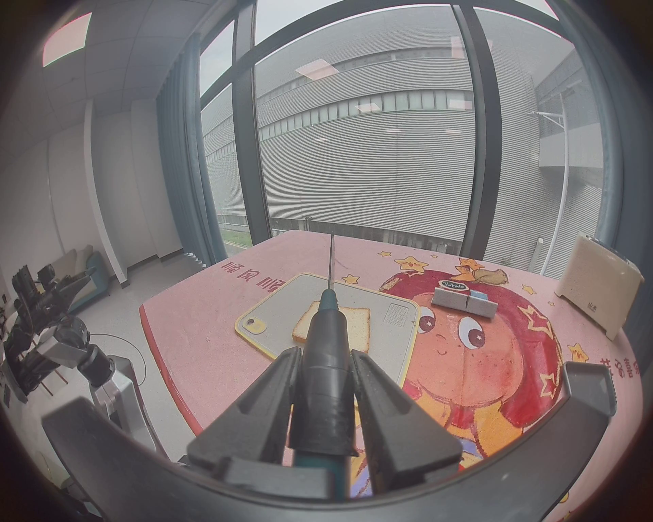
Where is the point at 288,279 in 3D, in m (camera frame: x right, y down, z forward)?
(-0.079, 0.041, 0.387)

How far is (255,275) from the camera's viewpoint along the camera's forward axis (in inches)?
16.17

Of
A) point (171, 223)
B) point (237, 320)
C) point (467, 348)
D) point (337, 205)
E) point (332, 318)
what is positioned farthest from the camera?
point (171, 223)

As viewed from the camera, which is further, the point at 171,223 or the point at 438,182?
the point at 171,223

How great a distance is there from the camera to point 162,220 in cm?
220.6

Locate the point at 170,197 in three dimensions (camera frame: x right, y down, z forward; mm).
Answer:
(-2249, -930, 1996)

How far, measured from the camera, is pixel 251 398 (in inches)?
1.98

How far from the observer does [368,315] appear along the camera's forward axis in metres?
0.25

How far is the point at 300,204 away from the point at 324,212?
0.21 metres

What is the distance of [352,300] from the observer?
30.4 cm

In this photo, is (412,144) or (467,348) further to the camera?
(412,144)

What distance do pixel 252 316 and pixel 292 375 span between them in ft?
0.78

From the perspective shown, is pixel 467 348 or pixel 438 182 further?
pixel 438 182

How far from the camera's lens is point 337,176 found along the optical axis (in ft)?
3.17

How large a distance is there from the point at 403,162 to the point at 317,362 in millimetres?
935

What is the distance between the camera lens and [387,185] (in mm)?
835

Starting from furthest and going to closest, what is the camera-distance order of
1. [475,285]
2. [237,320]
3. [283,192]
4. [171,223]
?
1. [171,223]
2. [283,192]
3. [475,285]
4. [237,320]

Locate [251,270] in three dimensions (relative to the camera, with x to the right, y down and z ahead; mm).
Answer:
(-187, 23, 435)

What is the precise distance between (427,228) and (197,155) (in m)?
1.96

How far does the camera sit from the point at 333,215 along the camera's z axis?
1.09 meters

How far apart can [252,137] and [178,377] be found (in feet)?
4.90

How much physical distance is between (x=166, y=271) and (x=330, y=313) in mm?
3003

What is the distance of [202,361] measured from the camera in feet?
0.65
